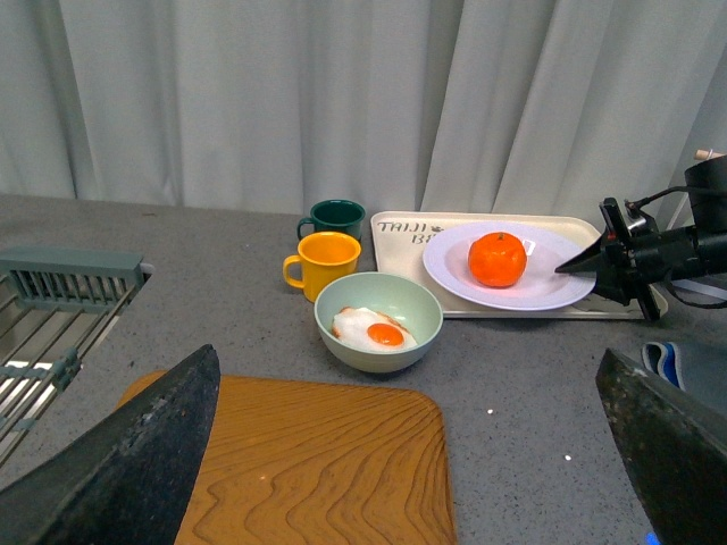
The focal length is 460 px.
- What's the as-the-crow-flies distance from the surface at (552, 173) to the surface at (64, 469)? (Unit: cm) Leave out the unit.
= 75.8
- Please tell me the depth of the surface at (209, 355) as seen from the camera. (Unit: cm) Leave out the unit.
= 9.4
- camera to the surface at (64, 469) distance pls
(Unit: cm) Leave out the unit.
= 6.3
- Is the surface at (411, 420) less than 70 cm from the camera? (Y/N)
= Y.
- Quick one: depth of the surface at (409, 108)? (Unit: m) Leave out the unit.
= 0.660
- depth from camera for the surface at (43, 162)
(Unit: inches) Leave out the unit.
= 29.2
